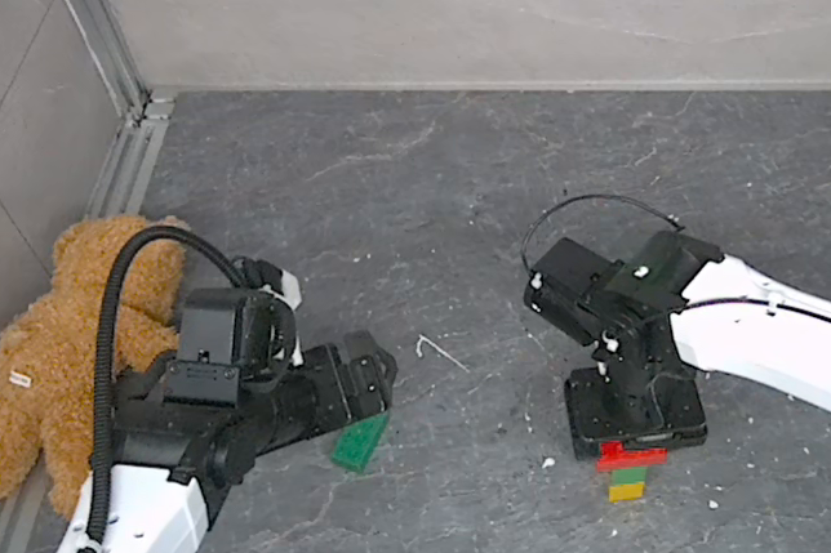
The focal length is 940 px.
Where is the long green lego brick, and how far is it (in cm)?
(354, 444), 91.2 cm
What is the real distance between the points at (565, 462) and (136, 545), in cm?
48.3
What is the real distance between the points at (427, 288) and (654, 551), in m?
0.364
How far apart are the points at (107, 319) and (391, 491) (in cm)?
38.8
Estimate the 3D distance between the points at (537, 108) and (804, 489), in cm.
56.5
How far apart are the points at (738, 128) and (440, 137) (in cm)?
38.0
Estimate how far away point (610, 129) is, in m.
1.198
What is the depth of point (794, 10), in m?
1.172
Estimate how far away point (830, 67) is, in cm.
124.7
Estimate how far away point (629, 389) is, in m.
0.710
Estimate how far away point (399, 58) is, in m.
1.242
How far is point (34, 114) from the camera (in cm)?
103.0
